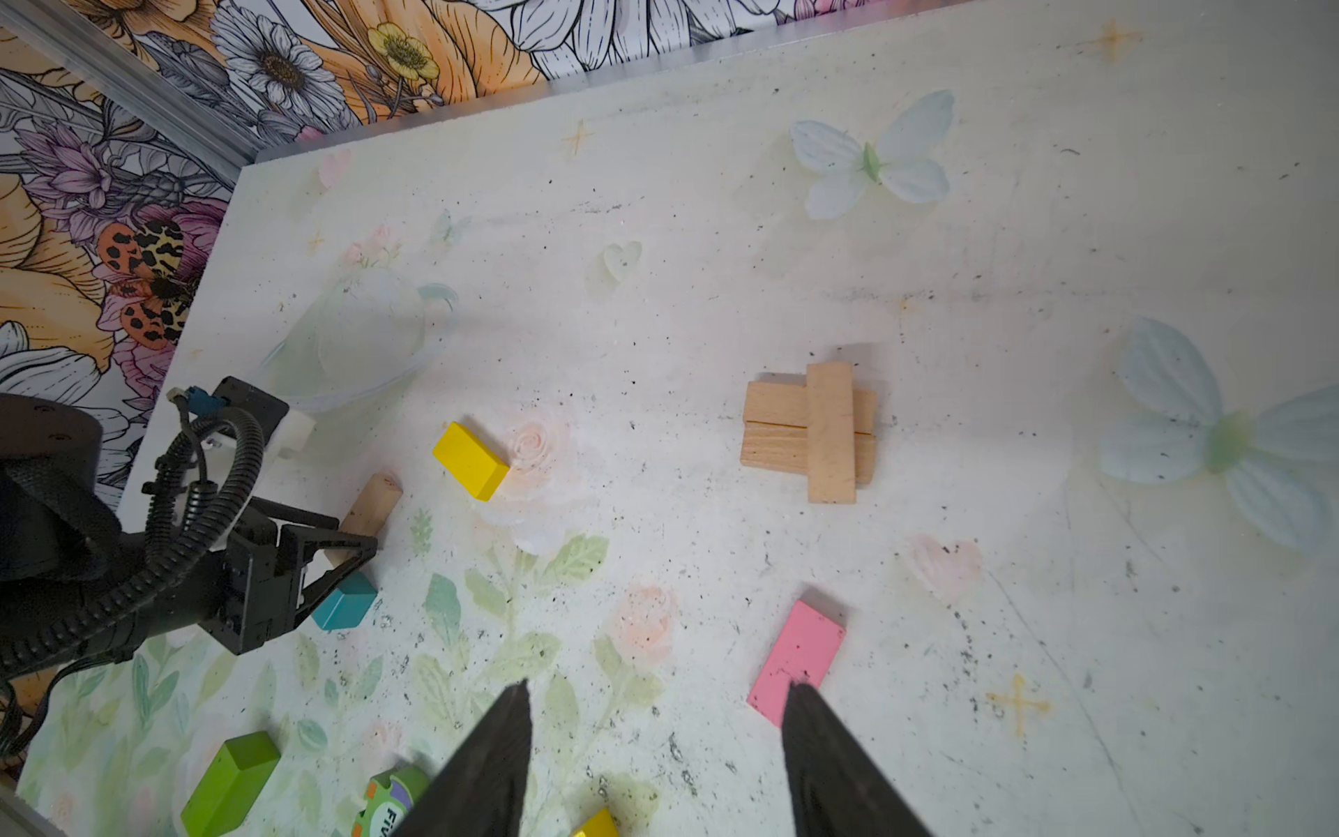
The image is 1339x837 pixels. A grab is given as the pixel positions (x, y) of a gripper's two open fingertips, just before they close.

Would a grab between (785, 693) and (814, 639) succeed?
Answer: No

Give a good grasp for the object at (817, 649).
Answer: [[757, 636], [840, 695]]

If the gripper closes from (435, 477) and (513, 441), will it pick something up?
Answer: Yes

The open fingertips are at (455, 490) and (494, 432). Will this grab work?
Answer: Yes

